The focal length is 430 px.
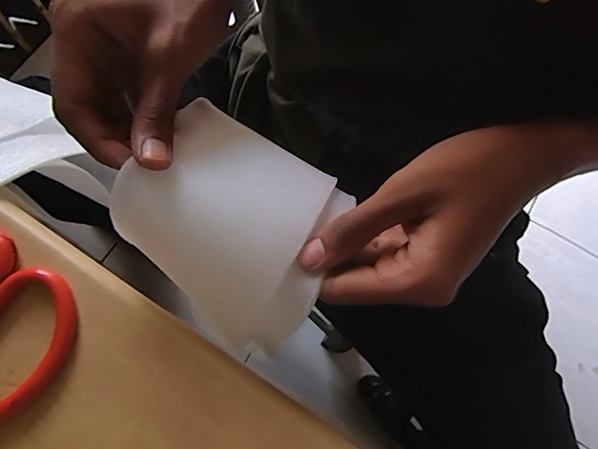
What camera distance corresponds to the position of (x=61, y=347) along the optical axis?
0.768 feet

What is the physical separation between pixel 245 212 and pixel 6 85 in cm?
26.9

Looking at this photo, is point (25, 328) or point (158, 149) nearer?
point (158, 149)

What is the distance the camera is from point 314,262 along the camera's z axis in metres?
0.208

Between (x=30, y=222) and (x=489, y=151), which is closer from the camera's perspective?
(x=489, y=151)

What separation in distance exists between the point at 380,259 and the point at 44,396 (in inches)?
7.47

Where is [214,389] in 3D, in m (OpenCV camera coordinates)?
(-0.047, 0.089, 0.241)

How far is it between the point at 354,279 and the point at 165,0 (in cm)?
16.2

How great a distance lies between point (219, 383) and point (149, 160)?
0.421ft

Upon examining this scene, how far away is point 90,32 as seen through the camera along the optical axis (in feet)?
0.621

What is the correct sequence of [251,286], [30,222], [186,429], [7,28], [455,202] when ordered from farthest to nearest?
[7,28]
[30,222]
[186,429]
[251,286]
[455,202]

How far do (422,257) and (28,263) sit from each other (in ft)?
0.709

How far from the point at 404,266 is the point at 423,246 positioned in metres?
0.012

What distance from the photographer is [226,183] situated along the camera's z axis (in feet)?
0.698

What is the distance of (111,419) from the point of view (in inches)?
9.06

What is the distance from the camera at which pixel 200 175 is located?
210mm

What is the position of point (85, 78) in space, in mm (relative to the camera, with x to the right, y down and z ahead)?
(-100, -69, 196)

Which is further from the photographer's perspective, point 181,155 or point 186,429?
point 186,429

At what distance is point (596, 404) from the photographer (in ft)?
3.254

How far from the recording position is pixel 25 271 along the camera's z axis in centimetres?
24.2

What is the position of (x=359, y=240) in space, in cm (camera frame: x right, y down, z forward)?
(2.8, 0.7, 20.3)

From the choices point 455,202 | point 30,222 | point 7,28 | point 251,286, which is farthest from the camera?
point 7,28

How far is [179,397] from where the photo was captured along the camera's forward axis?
23.6 centimetres
